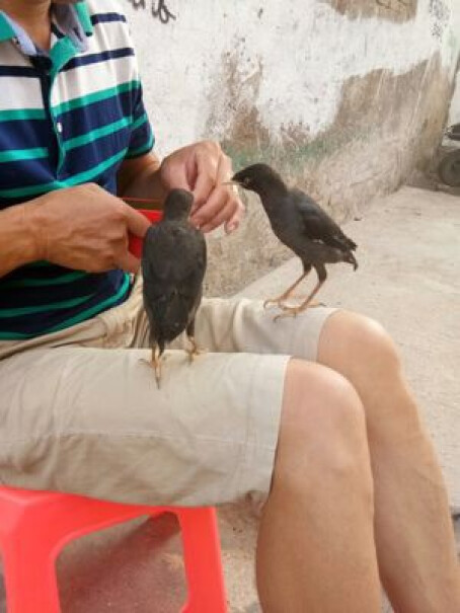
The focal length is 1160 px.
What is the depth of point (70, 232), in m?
1.25
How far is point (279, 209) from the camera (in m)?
1.45
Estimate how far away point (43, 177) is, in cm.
130.2
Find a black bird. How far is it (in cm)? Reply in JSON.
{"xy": [172, 277], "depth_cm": 122.4}
